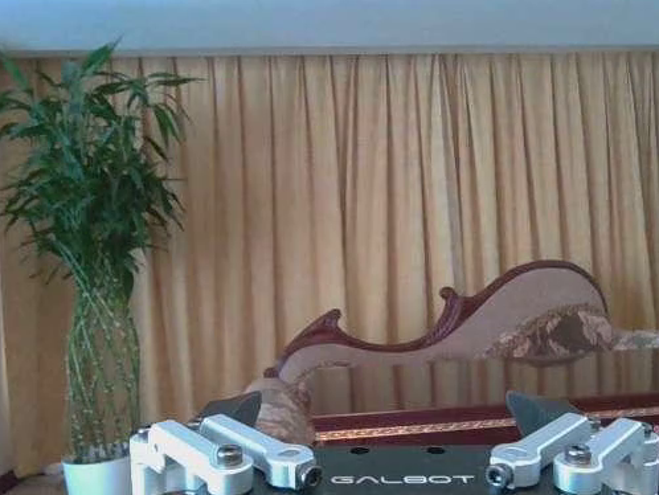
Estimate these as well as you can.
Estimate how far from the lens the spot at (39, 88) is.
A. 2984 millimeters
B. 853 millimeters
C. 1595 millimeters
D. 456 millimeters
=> A
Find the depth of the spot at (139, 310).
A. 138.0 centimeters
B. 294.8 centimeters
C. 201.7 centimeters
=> B
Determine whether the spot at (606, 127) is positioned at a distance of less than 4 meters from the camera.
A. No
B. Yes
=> B
